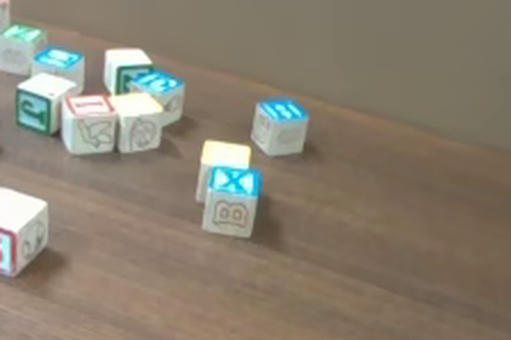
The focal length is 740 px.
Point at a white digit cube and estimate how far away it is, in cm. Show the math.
Position in the image: (236, 185)
Opposite edges: (228, 233), (236, 169)
Span in the image = sqrt((236 - 228)^2 + (233 - 169)^2) = 64 px
Physical span: about 3.8 cm
Distance from the camera = focal length * physical span / span in the image = 740 * 3.8 / 64 = 43.9 cm
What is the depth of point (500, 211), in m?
0.530
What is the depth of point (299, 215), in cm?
47.8
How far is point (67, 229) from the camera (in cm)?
42.3
